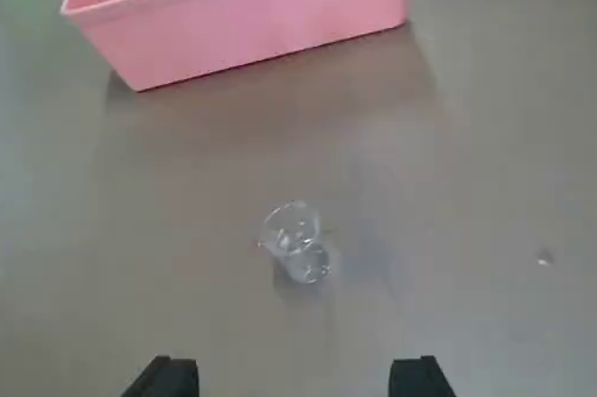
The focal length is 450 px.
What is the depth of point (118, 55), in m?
0.439
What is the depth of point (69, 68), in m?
0.539
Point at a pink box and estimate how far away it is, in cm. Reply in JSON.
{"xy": [175, 9], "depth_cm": 40.6}
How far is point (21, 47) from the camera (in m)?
0.589
